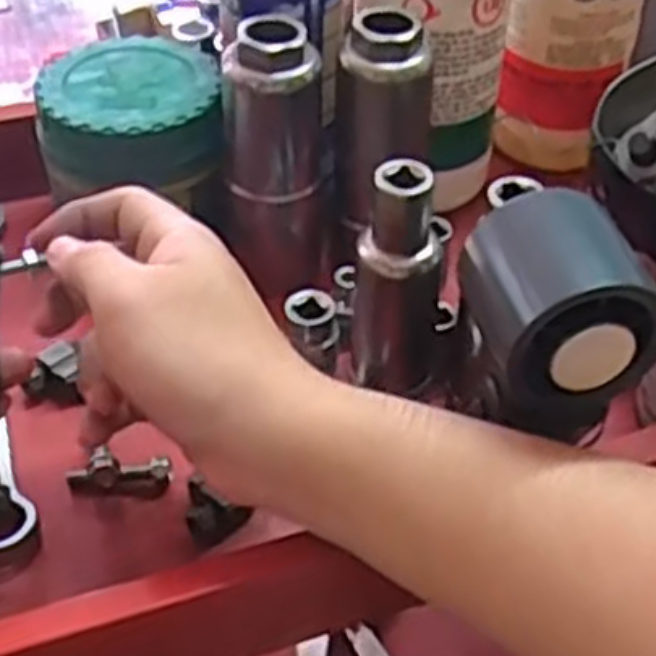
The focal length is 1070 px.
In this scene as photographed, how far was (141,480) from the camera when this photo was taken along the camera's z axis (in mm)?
485

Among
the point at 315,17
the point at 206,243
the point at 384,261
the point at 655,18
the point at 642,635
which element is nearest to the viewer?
the point at 642,635

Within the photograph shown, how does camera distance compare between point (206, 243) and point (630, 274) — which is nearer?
point (630, 274)

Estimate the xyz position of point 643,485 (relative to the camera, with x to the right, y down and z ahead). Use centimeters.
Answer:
(10.4, 5.1, 35.0)

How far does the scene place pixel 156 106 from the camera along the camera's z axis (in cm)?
55.7

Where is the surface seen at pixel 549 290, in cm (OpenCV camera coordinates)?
(7.5, -1.3, 36.0)

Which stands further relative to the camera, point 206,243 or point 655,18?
point 655,18

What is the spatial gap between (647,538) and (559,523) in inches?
1.09

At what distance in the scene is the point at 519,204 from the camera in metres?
0.389

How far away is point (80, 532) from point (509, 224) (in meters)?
0.235

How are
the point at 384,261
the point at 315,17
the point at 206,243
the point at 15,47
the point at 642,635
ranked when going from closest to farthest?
the point at 642,635, the point at 206,243, the point at 384,261, the point at 315,17, the point at 15,47

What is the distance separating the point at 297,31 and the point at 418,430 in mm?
237

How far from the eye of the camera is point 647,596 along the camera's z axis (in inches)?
13.00

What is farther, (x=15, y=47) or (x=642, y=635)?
(x=15, y=47)

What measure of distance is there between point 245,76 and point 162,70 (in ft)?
0.288

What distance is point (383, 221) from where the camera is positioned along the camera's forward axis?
0.444 metres

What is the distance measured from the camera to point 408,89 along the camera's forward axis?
20.92 inches

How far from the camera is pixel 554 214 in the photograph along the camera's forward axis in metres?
0.381

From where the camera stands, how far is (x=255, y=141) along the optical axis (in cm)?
53.3

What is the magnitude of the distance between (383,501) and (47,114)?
29.7 centimetres

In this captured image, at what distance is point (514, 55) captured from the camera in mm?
630

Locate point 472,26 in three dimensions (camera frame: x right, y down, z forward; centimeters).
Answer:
(7.6, -15.9, 55.5)

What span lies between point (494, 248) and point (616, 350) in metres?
0.059
